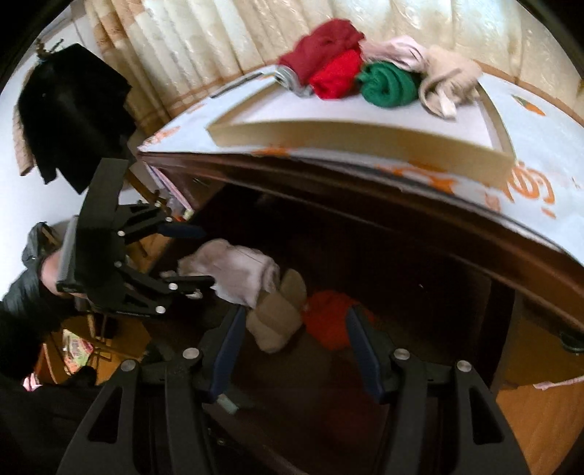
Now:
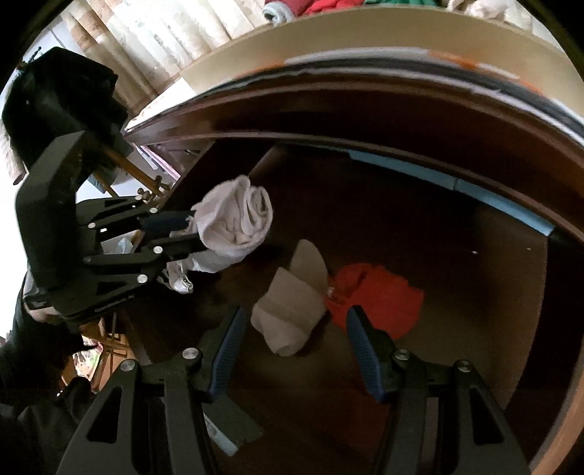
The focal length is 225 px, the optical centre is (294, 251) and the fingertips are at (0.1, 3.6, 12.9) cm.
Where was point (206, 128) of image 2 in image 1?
[220, 174]
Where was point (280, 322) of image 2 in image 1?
[268, 329]
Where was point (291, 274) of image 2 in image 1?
[279, 294]
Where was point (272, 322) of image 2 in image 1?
[262, 328]
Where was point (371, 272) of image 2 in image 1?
[337, 296]
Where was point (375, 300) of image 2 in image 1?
[337, 317]
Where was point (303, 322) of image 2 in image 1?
[284, 330]
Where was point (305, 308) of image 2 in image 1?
[287, 320]
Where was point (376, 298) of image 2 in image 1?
[338, 315]
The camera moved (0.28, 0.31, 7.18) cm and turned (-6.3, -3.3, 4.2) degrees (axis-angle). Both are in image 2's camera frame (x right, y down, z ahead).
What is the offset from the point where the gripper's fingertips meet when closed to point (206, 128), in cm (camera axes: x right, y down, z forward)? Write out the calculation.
In image 1: (220, 174)
Lens distortion: too large to triangulate
Depth by eye ≈ 19.6 cm
Right of the camera ≈ -9.3 cm
Down from the camera ≈ -12.9 cm
From the fingertips = (right, down, depth) − fingertips = (-9.3, -12.9, 19.6) − (0.1, 3.6, 12.9) = (-9.4, -16.5, 6.7) cm
Is that point where the fingertips would close? no
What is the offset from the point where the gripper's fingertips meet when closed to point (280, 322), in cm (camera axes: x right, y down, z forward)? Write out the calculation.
In image 1: (268, 329)
Lens distortion: too large to triangulate
Depth by eye ≈ 16.4 cm
Right of the camera ≈ -1.1 cm
Down from the camera ≈ 5.4 cm
From the fingertips = (right, down, depth) − fingertips = (-1.1, 5.4, 16.4) − (0.1, 3.6, 12.9) = (-1.2, 1.8, 3.5) cm
Is that point where the fingertips would close? no
